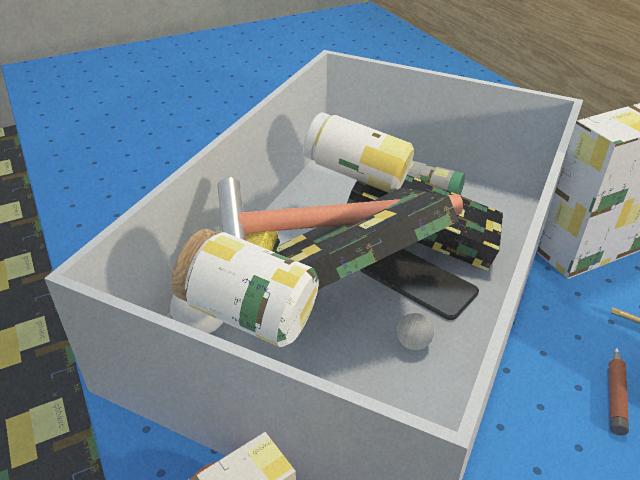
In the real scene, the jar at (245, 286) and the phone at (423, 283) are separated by 323 mm, point to point.
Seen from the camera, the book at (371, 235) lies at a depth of 632 mm.
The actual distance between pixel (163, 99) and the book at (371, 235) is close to 743 mm.
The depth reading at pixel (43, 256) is 2011 mm.
